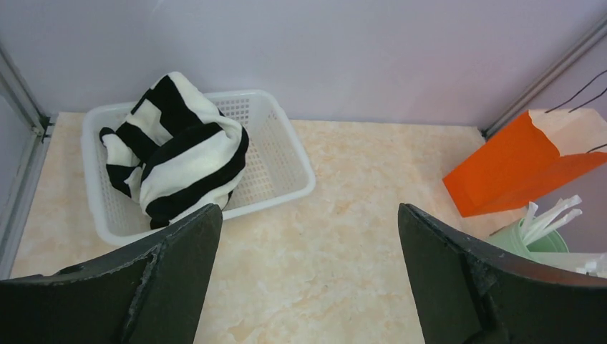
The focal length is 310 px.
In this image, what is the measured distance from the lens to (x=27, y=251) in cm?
47.7

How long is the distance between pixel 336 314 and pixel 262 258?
164 mm

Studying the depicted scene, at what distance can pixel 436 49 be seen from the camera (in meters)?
0.694

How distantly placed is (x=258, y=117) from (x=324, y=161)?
186 mm

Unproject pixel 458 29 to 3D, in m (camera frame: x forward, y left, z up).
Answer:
(0.662, -0.324, 0.307)

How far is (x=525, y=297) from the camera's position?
6.2cm

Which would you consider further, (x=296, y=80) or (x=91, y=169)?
(x=296, y=80)

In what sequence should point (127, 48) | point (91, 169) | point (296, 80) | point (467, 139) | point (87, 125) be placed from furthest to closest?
point (467, 139) > point (296, 80) > point (127, 48) > point (87, 125) > point (91, 169)

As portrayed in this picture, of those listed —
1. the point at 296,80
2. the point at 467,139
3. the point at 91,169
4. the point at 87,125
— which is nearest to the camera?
the point at 91,169

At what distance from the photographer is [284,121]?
0.626 m

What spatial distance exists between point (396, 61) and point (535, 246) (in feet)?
1.578

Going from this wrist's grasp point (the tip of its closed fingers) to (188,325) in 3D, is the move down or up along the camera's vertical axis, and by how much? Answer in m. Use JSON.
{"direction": "down", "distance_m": 0.035}

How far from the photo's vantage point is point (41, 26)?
1.624ft

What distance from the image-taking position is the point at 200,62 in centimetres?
60.7

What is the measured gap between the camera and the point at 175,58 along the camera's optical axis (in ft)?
1.931

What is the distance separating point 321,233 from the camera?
628mm

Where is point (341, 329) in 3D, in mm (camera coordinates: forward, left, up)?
(536, -58, -273)

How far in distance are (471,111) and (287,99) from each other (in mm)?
572

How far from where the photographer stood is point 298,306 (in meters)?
0.538

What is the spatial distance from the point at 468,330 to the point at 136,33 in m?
0.634

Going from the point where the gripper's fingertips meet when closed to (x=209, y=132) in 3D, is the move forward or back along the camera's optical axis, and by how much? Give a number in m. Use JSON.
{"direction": "forward", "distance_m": 0.368}

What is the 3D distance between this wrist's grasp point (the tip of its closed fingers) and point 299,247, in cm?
46.7

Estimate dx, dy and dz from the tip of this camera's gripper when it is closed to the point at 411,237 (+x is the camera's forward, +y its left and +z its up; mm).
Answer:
(-21, -43, -8)

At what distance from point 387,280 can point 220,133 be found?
1.385 feet

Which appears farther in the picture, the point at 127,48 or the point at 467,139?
the point at 467,139

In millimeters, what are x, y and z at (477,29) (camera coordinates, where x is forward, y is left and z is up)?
(670, -371, 311)
